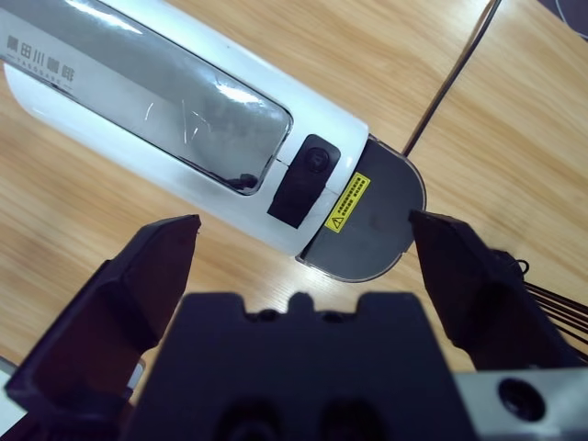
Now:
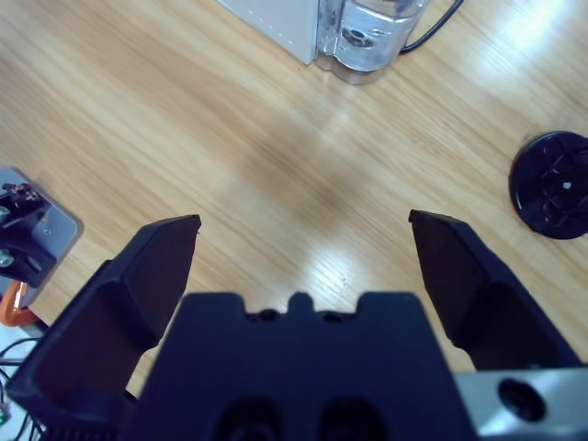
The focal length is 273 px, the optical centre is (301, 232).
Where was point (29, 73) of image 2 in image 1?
[68, 257]
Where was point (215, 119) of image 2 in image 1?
[226, 276]
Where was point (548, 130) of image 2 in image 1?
hidden
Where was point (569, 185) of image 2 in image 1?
hidden
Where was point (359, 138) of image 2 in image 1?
hidden
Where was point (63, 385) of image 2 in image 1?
on the gripper
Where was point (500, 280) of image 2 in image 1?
on the gripper
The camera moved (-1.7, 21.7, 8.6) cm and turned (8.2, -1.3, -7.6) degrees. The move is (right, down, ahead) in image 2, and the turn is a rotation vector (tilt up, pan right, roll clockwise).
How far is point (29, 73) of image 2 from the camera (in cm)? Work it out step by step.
Same point in image 1: (68, 257)
Lens distortion: too large to triangulate
Depth by eye ≈ 28.0 cm
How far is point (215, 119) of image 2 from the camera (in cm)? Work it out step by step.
Same point in image 1: (226, 276)
Lens distortion: small
With the camera's turn undone = (226, 276) rotated by (-8.2, 1.3, 7.6) degrees = (222, 306)
Parallax in y = 306 - 119 = 187 px
Pixels from centre = 306 - 232 = 74 px
Depth = (focal length · move down - pixels from centre · move ahead) / parallax = (273 · 21.7 - 74 · 8.6) / 187 = (5924.1 - 636.4) / 187 = 5287.7 / 187 = 28.3 cm
